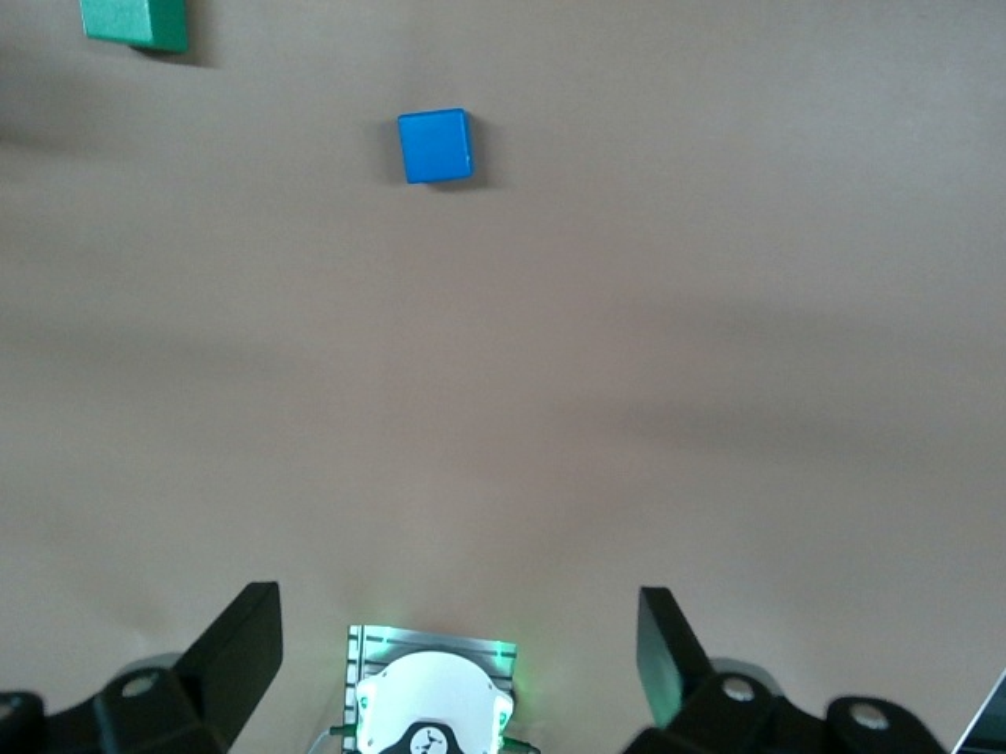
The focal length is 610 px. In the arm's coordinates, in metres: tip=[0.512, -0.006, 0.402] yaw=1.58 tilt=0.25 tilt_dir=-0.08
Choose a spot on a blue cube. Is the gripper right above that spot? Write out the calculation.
Blue cube: pixel (434, 137)
Where the gripper would land: (498, 283)
Gap right in the image ≈ -0.045 m
Gap up in the image ≈ 0.122 m
Image right, in the arm's axes = (cos(yaw), sin(yaw)) = (cos(1.58), sin(1.58)) = (-0.009, 1.000)
Image up, in the arm's axes = (-sin(yaw), cos(yaw)) = (-1.000, -0.009)
Move = gap right × image right + gap up × image up = -0.045 × (-0.009, 1.000) + 0.122 × (-1.000, -0.009) = (-0.122, -0.046) m
Target = tip + move = (0.512, -0.006) + (-0.122, -0.046) = (0.390, -0.052) m
Length of the move = √((-0.122)² + (-0.046)²) = 0.130 m
Lined up (within 0.02 m)? 0.130 ≥ 0.02, so no
